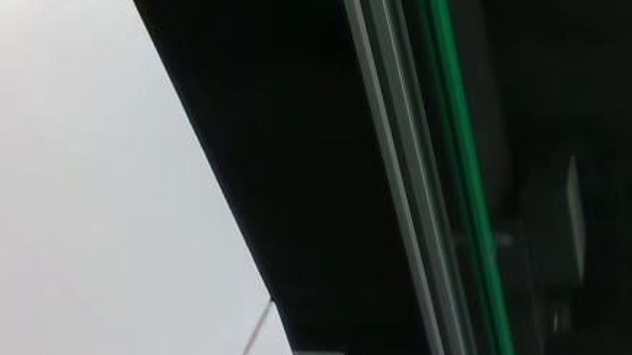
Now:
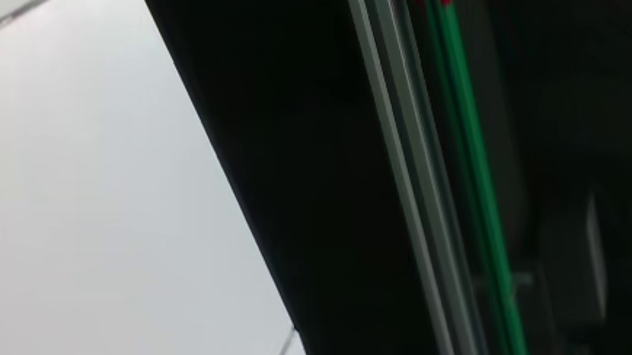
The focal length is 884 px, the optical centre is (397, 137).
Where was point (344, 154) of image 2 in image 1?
[328, 114]
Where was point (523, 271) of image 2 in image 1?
[503, 232]
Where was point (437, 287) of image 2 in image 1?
[418, 247]
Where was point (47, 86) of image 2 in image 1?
[21, 66]
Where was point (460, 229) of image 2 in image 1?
[442, 190]
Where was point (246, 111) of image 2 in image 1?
[230, 68]
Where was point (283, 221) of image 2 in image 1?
[266, 179]
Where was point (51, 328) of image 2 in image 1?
[26, 308]
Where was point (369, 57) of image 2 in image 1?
[354, 18]
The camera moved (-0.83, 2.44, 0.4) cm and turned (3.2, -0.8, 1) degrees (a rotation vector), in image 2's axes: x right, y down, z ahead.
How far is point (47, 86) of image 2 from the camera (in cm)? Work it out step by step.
Match in image 1: (21, 66)
Lens distortion: small
Without the rotation = (21, 66) rotated by (-3.2, 0.8, -1) degrees = (36, 122)
Parallax in y = 122 - 86 = 36 px
Pixels from centre = 122 - 137 = -15 px
Depth = (focal length × move down - pixels from centre × move ahead) / parallax = (884 × 2.44 - (-15) × 0.4) / 36 = (2156.96 - (-6)) / 36 = 2162.96 / 36 = 60.1 cm
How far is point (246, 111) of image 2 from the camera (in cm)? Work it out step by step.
Match in image 1: (230, 68)
Lens distortion: small
Without the rotation = (230, 68) rotated by (-3.2, 0.8, -1) degrees = (242, 120)
Parallax in y = 120 - 111 = 9 px, too small to triangulate
Depth ≈ 239.4 cm
